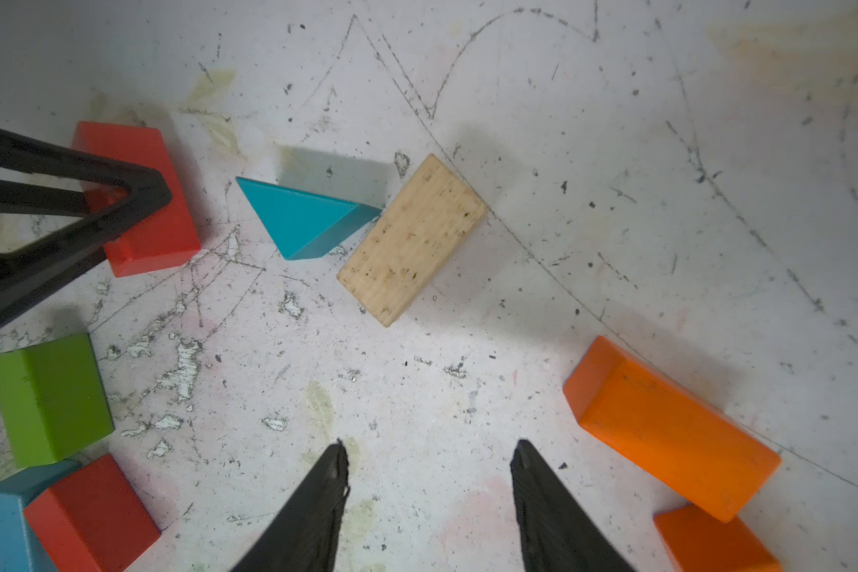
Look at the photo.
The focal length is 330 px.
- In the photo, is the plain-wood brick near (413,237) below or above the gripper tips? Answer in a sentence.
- The plain-wood brick near (413,237) appears above the gripper tips in the photo.
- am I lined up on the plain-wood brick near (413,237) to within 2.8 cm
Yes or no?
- no
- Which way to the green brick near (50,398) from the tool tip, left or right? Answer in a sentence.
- In the photo, the green brick near (50,398) is found to the left of the gripper.
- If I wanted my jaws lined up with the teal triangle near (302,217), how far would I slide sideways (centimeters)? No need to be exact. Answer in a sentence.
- The side-to-side move that centers the gripper on the teal triangle near (302,217) is 5 cm to the left.
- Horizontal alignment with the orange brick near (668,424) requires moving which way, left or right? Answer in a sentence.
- To line up with the orange brick near (668,424), the gripper must shift right.
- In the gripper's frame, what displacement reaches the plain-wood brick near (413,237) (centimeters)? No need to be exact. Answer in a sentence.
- In the tool frame, the offset from the fingertips to the plain-wood brick near (413,237) is 1 cm to the left, 4 cm up and 6 cm forward.
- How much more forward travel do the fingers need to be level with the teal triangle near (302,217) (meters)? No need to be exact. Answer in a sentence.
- The gripper's remaining advance to be level with the teal triangle near (302,217) is 0.07 m.
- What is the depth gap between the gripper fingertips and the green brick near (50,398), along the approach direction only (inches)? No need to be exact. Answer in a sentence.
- Only counting the approach direction, the green brick near (50,398) is forward of the fingertip plane by 3 in.
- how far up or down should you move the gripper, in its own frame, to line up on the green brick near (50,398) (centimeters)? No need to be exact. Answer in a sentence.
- The TCP, moving up or down in gripper coordinates to center on the green brick near (50,398), needs to go 5 cm down.
